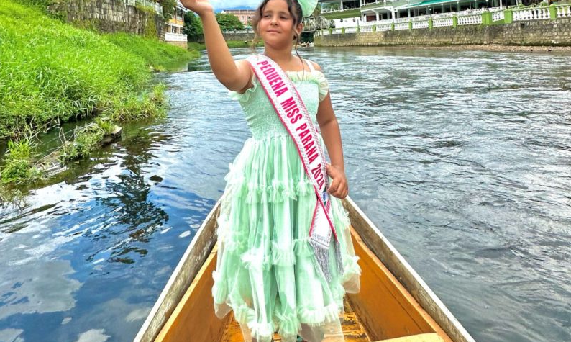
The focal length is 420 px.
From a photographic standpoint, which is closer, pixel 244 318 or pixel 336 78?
pixel 244 318

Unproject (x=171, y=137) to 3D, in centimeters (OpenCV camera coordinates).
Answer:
(-241, -70, 874)

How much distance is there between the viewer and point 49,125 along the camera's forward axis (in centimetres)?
841

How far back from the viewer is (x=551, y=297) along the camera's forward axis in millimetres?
3394

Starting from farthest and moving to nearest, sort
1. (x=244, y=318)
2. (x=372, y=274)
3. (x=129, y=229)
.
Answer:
(x=129, y=229) > (x=372, y=274) > (x=244, y=318)

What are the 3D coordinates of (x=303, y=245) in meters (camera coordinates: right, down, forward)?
(0.07, 0.32, 1.78)

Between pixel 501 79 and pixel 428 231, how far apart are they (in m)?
11.9

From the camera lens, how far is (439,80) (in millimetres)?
15408

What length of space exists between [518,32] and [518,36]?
21 centimetres

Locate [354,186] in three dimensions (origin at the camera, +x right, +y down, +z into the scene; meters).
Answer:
(1.00, 0.23, 6.06)

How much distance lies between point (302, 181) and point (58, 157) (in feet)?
19.7

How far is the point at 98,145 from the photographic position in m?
7.46

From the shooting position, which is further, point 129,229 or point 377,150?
point 377,150

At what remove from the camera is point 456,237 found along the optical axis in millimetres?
4416

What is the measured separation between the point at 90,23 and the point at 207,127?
1777 centimetres

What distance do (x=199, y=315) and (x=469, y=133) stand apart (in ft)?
23.9

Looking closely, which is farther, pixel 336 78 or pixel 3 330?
pixel 336 78

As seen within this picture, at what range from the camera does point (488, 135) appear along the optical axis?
316 inches

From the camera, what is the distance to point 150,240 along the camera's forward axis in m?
4.49

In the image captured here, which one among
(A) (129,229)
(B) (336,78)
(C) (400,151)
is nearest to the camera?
(A) (129,229)

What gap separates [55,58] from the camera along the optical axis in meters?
10.0

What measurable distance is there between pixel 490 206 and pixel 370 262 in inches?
117

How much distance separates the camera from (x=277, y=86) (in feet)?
5.95
